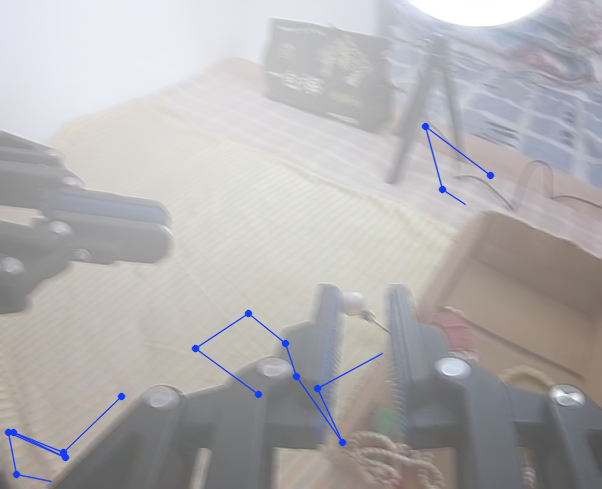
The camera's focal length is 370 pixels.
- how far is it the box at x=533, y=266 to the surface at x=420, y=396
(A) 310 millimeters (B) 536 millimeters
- A
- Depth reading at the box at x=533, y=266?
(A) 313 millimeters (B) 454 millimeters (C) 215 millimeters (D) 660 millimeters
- A
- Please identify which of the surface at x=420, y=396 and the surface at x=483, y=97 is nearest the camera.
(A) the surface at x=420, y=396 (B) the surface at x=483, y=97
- A
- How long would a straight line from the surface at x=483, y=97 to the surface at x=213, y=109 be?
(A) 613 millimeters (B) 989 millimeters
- A
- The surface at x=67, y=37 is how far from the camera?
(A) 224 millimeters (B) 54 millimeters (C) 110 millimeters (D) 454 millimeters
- D
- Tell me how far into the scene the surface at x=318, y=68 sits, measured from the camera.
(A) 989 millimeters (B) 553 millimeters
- B
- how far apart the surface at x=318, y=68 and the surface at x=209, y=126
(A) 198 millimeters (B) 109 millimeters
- A
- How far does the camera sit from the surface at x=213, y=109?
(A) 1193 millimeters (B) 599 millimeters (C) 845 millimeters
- B
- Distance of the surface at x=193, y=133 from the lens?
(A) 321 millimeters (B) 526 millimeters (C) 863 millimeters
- B
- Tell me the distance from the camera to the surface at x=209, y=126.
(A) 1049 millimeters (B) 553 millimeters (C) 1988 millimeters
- B
